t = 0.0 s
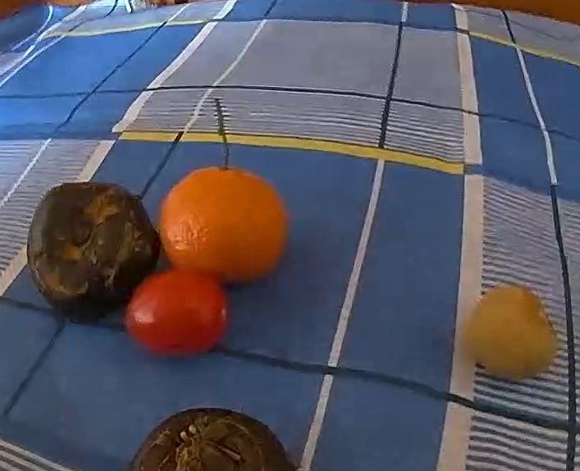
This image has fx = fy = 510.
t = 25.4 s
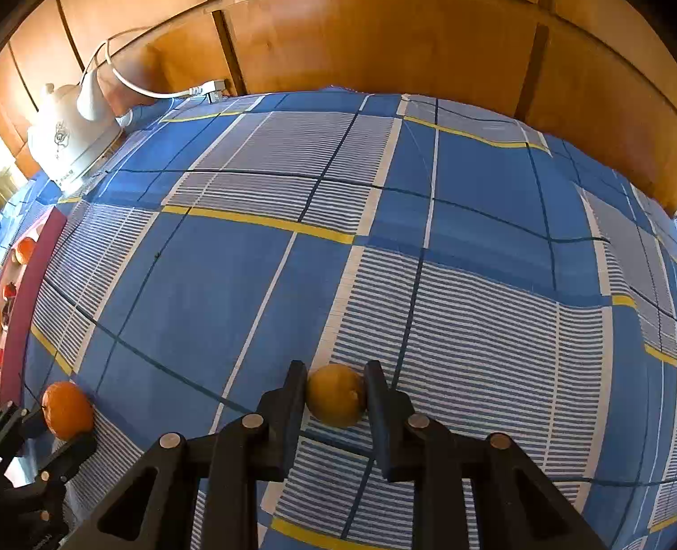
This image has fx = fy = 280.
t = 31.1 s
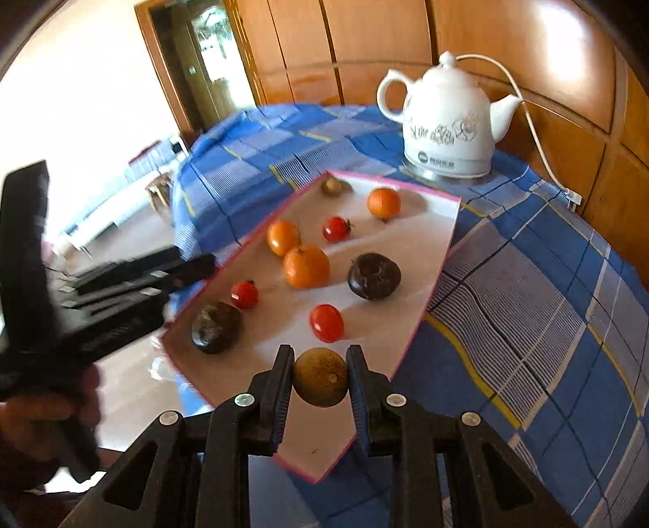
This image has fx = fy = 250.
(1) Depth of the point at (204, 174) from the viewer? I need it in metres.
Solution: 0.525 m
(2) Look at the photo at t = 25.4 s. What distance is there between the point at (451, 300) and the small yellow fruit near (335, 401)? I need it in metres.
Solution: 0.082 m
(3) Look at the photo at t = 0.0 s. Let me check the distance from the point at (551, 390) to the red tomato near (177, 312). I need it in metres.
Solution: 0.117 m
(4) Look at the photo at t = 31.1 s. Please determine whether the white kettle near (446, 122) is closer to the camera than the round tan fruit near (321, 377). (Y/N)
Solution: N
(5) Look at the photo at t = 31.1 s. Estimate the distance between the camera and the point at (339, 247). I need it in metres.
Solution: 0.269 m
